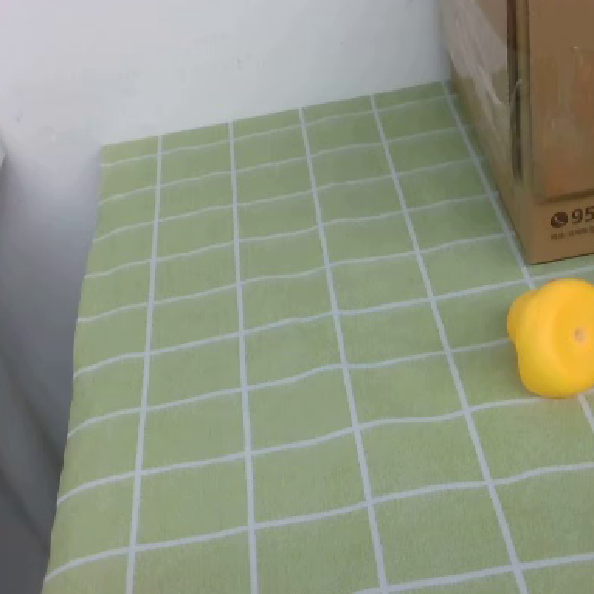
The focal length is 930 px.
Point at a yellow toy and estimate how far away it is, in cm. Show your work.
Pixel: (562, 334)
Opposite edges: (551, 281), (580, 393)
Size in the image = √((580 - 551)² + (393 - 281)²) = 116 px
Actual size ≈ 4.9 cm
Distance = focal length · actual size / size in the image = 930 · 4.9 / 116 = 39.3 cm
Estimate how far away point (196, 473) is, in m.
0.401
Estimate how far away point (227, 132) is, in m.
0.628
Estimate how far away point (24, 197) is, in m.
0.658
